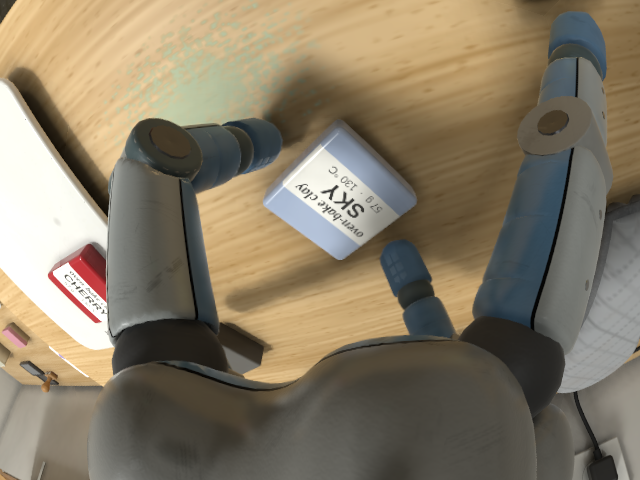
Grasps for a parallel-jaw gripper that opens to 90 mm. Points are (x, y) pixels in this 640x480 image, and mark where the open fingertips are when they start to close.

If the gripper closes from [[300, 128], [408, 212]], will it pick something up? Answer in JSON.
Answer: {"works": true}

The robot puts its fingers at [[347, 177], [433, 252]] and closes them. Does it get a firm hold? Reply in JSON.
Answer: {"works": false, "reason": "finger_hits_object"}

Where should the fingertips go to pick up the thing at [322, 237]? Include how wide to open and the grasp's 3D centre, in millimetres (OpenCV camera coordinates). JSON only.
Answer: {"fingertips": [[279, 141], [389, 232]], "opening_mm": 77, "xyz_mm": [10, -25, 164]}

